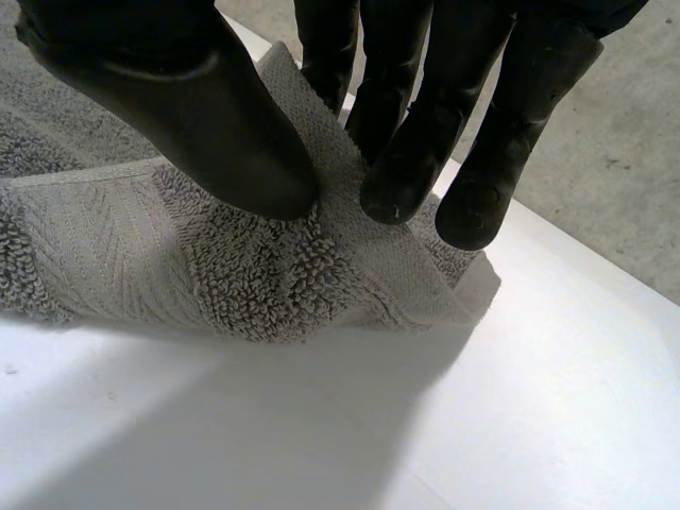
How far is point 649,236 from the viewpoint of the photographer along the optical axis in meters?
0.538

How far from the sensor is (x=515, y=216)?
1.705 feet

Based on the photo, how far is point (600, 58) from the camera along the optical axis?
1.694 feet

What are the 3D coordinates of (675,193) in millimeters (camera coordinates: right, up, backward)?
(421, 72, -514)

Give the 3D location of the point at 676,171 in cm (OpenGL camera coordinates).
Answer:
(41.7, 9.8, -50.8)

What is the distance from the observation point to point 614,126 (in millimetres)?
527

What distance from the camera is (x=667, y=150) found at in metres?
0.507

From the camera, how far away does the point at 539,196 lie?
58.9 cm

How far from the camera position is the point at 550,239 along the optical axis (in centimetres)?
50.4

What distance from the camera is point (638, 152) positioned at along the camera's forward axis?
0.522 metres
